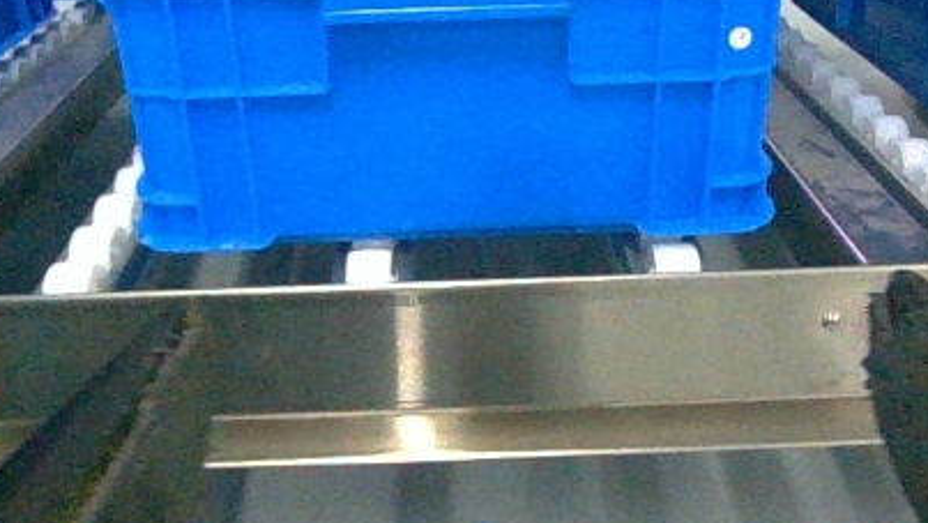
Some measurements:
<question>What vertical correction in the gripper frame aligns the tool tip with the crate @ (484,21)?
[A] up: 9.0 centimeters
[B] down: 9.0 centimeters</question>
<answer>B</answer>
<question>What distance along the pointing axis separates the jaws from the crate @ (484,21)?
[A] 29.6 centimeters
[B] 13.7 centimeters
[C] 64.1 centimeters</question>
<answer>A</answer>
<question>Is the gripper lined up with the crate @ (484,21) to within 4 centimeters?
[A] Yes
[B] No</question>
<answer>B</answer>
